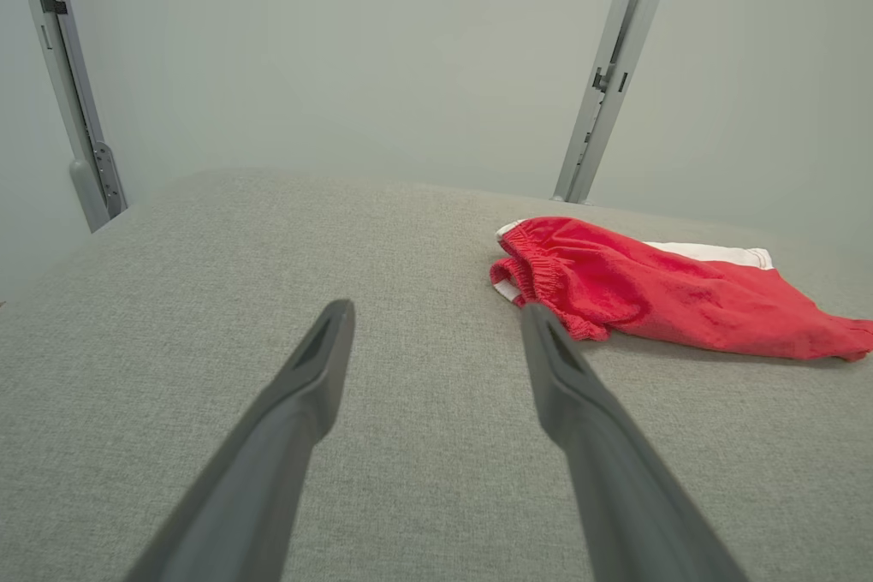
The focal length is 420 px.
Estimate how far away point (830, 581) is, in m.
0.21
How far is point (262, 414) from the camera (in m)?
0.07
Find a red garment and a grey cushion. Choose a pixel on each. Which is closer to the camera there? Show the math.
Red garment: pixel (609, 282), depth ≈ 30.3 cm
Grey cushion: pixel (50, 438), depth ≈ 21.1 cm
Depths: 21.1 < 30.3
Closer: grey cushion
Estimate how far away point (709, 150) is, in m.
0.87
